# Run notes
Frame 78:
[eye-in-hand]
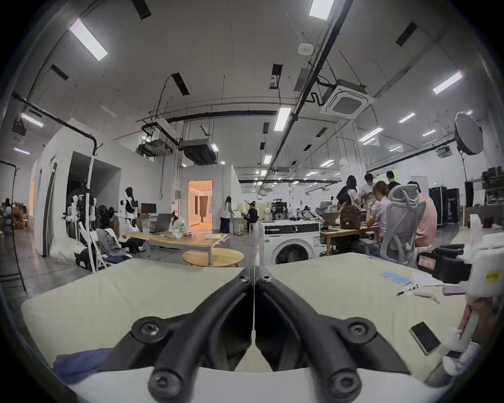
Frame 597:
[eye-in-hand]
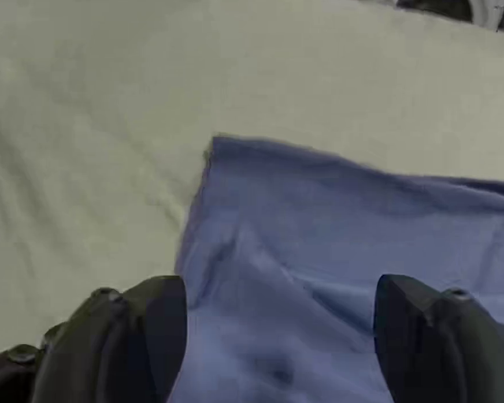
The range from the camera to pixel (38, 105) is 1 foot.
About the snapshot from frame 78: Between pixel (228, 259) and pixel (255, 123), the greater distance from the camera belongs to pixel (255, 123).
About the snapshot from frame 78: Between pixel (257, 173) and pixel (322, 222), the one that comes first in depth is pixel (322, 222).
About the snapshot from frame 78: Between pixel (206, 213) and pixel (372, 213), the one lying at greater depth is pixel (206, 213).
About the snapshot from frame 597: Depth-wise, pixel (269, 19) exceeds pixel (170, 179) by 1 foot.
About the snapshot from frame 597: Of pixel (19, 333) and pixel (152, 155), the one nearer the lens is pixel (19, 333).
